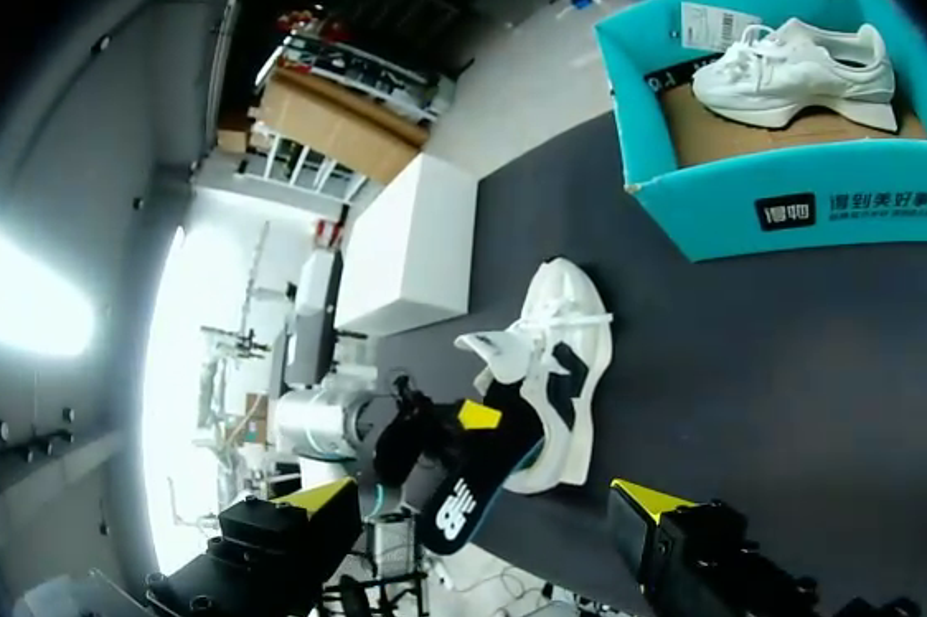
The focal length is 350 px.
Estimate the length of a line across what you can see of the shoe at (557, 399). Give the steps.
Physical span ~ 22.8 cm
Edges: (524, 304), (585, 479)
Span in pixels = sqrt((585 - 524)**2 + (479 - 304)**2) = 185 px
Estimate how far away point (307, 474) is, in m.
0.47
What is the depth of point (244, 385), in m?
3.56
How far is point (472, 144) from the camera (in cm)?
221.3
